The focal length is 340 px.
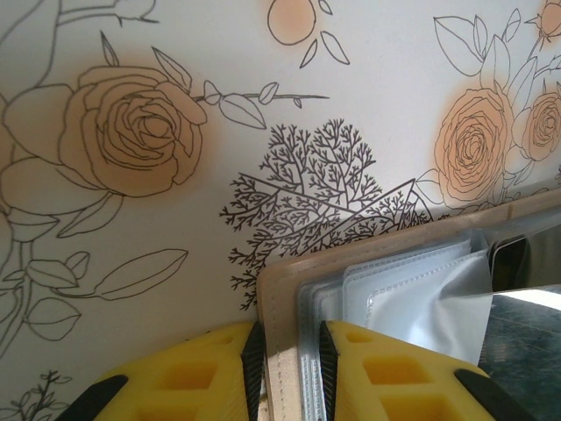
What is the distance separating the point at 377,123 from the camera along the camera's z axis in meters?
0.10

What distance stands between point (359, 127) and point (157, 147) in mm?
53

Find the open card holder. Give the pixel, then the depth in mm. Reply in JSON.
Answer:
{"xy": [273, 316], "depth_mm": 91}

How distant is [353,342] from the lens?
0.251 feet

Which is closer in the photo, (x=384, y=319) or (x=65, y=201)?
(x=65, y=201)

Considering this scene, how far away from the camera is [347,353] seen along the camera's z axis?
0.235 feet

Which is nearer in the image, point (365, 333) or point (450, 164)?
point (365, 333)

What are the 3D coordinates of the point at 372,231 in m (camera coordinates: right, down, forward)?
(0.027, 0.006, 0.104)

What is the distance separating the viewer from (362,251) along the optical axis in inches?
3.96

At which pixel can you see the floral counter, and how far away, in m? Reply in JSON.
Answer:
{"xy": [175, 219], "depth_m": 0.076}

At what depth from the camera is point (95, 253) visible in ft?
0.23

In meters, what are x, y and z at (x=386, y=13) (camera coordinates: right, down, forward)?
(0.027, -0.051, 0.088)

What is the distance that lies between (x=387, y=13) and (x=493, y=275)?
9.3 cm

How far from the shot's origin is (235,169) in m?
0.08

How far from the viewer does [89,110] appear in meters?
0.06

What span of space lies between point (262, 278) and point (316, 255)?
16mm

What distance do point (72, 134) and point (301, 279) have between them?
0.06 metres

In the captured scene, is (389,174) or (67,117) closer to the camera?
(67,117)

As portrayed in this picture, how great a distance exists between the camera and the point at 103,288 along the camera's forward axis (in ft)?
0.24
